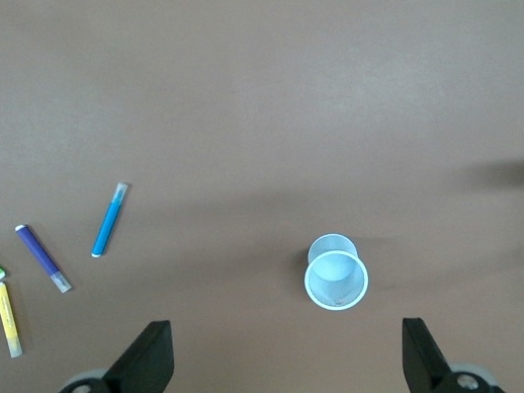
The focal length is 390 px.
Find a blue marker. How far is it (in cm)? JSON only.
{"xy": [116, 202], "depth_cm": 63.9}
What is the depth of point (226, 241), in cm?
65.0
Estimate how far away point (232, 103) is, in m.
0.622
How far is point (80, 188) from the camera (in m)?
0.642
